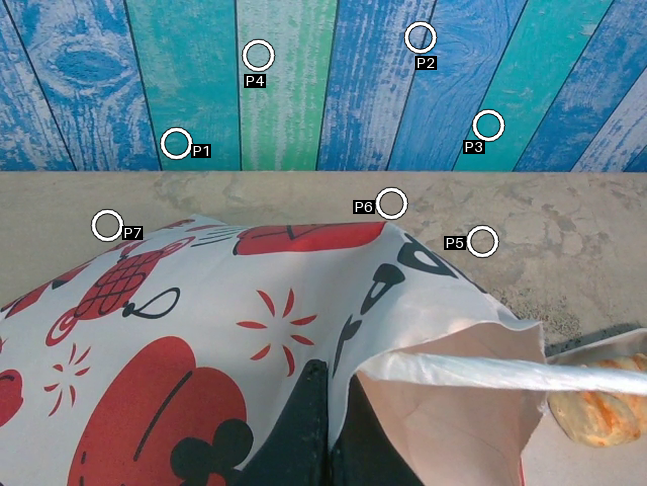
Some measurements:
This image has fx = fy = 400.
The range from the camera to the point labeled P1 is 18 inches.
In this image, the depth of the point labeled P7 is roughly 16 inches.
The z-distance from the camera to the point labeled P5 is 18 inches.
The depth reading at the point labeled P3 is 20 inches.
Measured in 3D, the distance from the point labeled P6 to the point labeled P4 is 9 inches.
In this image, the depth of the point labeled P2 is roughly 16 inches.
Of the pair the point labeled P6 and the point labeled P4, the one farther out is the point labeled P6.
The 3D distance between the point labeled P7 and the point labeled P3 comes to 18 inches.
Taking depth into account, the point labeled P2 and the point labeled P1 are 11 inches apart.
